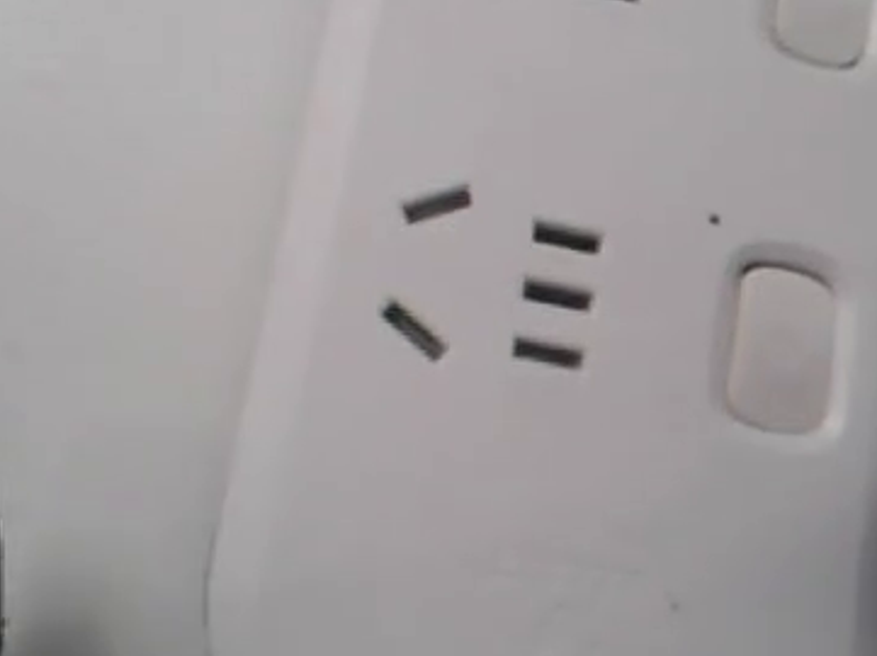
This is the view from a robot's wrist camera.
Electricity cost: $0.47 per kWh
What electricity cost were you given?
$0.47 per kWh
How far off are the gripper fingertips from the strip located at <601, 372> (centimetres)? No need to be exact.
The gap is 3 centimetres.
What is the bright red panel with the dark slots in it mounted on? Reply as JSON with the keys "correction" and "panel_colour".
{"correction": "The panel with the dark slots is not bright red; it is whitish-grey.", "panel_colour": "whitish-grey"}
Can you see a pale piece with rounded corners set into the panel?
Yes, a pale piece with rounded corners is set into the panel on the right side of your view.
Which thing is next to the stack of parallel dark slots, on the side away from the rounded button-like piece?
A pair of slanted dark slots is next to the stack, on the side away from the rounded piece.
